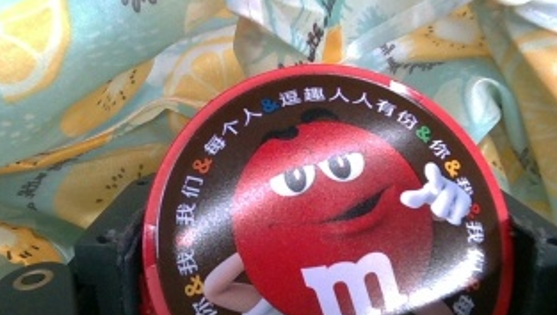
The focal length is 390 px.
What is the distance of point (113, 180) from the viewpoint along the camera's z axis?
132mm

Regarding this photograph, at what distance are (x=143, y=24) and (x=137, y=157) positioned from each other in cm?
6.0

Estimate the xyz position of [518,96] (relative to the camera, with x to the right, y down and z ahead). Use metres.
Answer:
(0.072, -0.018, 0.117)

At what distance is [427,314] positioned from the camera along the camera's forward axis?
0.221ft

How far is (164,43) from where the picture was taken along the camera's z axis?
3.74 inches

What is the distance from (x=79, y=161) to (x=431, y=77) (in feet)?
0.410

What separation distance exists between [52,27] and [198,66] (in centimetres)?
7.3

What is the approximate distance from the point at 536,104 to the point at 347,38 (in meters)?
0.065

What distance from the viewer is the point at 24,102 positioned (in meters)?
0.084

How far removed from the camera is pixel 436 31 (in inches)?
5.76

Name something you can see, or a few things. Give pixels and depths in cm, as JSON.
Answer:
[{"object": "round red-rimmed tin", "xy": [326, 225], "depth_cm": 7.0}, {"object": "cloth", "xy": [29, 72], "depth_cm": 8.2}]

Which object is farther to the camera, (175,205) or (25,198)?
(25,198)

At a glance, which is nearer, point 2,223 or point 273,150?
point 273,150

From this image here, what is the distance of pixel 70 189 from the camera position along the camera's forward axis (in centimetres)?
12.7

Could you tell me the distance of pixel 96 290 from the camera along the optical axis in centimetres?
6.7

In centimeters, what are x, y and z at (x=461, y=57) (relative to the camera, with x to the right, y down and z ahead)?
(6.5, -3.5, 13.8)

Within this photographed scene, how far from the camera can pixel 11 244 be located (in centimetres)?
10.1

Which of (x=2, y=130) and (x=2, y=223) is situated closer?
(x=2, y=130)
